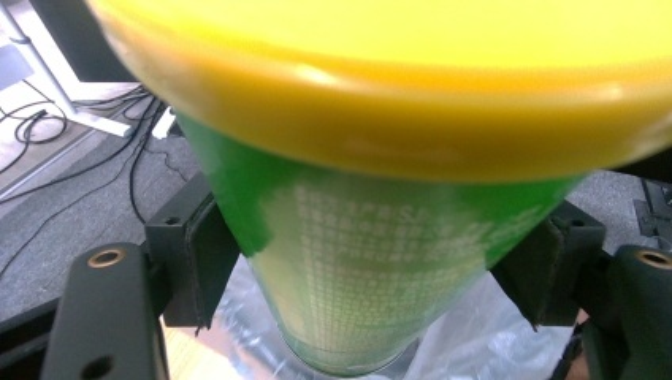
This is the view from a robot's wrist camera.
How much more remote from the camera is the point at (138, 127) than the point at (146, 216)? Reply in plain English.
Depth-wise, the point at (138, 127) exceeds the point at (146, 216) by 0.34 m.
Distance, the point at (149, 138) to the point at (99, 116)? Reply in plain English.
The distance of the point at (149, 138) from the point at (99, 116) is about 0.34 m.
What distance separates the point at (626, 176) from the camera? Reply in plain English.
Relative to the camera, the point at (626, 176) sits at a depth of 1.46 m.
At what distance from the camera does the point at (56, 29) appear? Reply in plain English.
From the viewpoint of this photo, the point at (56, 29) is 1.55 m away.
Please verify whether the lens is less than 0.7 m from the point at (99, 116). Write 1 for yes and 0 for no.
0
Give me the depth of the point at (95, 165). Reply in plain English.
Along the camera's viewing axis, the point at (95, 165) is 1.51 m out.
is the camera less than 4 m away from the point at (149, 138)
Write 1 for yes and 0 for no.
1
